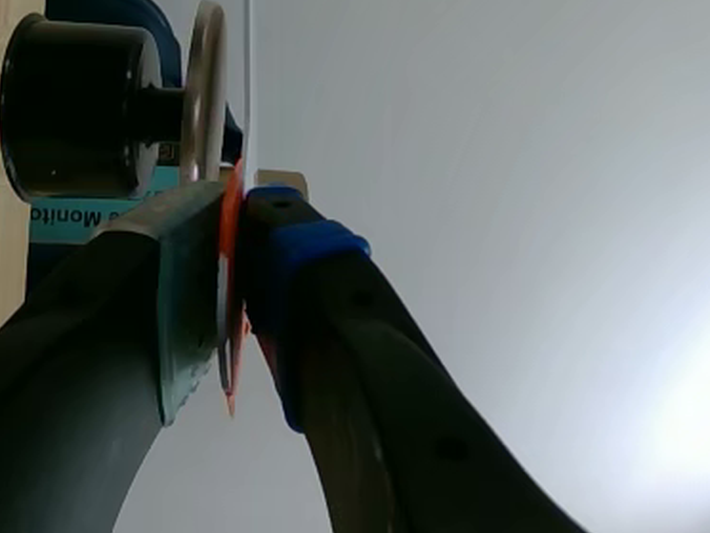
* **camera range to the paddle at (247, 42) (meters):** 0.995
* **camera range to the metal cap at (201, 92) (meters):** 0.143
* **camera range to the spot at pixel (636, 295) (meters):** 1.367
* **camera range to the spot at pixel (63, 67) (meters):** 0.139
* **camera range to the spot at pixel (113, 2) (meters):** 0.625
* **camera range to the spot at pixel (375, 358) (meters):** 0.081
